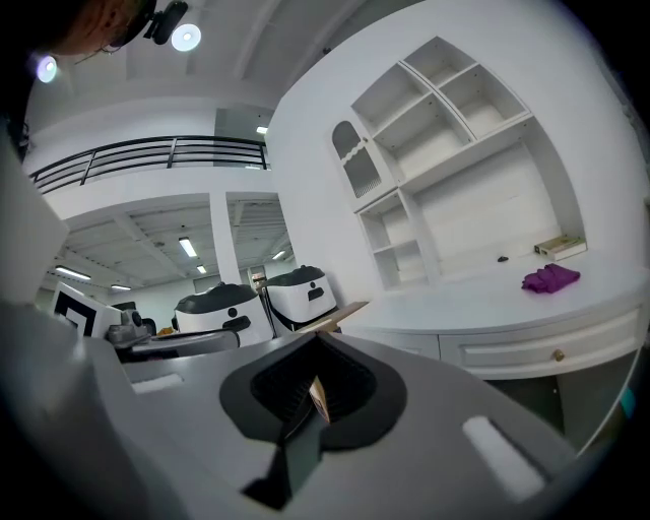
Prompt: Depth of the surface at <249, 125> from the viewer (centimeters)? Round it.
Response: 275

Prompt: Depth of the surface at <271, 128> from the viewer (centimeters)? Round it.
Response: 202

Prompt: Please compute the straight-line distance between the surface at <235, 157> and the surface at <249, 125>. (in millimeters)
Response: 1662

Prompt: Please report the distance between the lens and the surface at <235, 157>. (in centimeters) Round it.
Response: 206

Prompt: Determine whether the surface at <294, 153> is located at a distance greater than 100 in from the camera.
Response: no

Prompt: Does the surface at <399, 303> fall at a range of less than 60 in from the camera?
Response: yes

